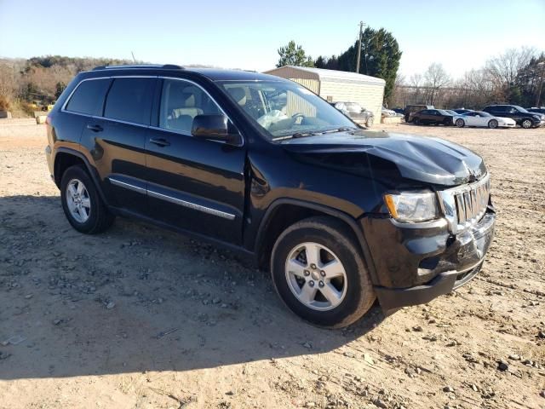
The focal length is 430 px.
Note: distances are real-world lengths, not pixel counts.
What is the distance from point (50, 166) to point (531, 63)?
73697mm

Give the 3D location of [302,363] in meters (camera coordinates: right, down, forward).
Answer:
(0.21, 1.08, 2.90)

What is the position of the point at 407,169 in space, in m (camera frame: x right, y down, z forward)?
(0.89, -0.23, 2.80)

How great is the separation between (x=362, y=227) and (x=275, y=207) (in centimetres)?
71

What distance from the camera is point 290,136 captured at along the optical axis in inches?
140

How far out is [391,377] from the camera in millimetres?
2758

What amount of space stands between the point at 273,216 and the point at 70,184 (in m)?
3.03

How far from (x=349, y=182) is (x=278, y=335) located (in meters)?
1.27

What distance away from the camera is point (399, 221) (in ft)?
9.09

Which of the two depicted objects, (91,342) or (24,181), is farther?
(24,181)

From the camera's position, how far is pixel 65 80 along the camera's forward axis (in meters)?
40.8

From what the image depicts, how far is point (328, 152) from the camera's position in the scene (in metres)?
3.05

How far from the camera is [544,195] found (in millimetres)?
7809

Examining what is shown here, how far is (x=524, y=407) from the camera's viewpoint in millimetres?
2502

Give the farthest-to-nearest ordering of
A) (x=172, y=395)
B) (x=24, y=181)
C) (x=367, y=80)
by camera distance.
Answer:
(x=367, y=80) > (x=24, y=181) > (x=172, y=395)

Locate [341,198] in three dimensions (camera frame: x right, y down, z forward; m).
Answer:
(0.48, -0.04, 2.91)

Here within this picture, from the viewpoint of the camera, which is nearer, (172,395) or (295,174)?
(172,395)

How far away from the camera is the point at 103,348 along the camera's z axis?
300 centimetres

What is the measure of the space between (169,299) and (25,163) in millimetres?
7895

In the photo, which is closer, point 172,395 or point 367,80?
point 172,395

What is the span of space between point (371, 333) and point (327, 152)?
1431mm

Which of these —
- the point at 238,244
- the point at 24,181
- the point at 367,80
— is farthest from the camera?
the point at 367,80

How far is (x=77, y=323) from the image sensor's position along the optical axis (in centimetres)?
329
